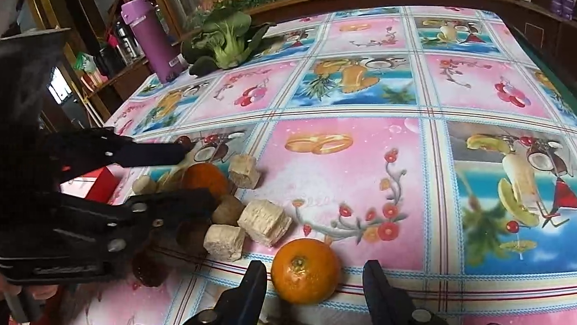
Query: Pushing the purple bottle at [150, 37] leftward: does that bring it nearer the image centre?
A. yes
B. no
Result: B
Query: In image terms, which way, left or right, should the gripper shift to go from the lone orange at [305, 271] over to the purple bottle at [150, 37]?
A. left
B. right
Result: A
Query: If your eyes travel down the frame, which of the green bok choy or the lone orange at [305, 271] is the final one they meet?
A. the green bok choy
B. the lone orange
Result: B
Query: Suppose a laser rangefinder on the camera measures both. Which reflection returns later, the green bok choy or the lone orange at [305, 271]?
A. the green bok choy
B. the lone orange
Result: A
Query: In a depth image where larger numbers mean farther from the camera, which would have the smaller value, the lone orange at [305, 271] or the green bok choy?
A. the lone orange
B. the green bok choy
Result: A
